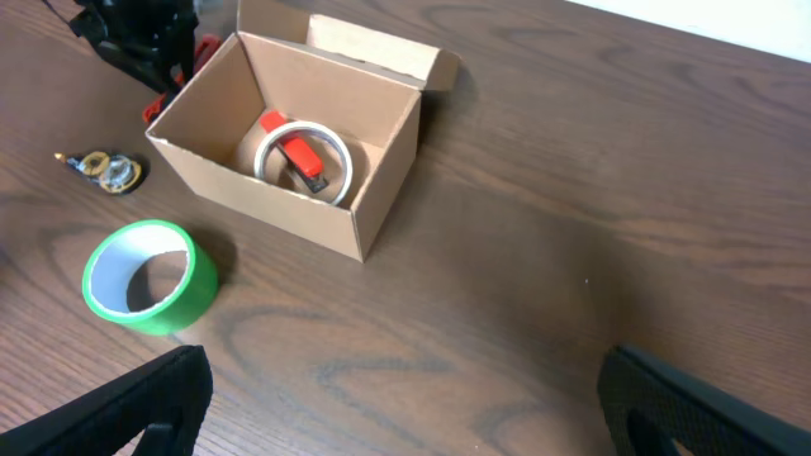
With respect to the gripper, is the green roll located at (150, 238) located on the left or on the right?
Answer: left
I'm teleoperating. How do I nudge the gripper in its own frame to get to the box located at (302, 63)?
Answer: left by 10 cm, up by 5 cm, forward by 35 cm
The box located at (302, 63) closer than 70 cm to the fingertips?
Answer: yes
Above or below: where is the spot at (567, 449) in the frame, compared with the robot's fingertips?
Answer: below
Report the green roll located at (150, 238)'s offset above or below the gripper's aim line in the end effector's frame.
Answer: down by 9 cm
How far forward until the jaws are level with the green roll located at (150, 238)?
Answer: 26 cm
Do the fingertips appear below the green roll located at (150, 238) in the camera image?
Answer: yes
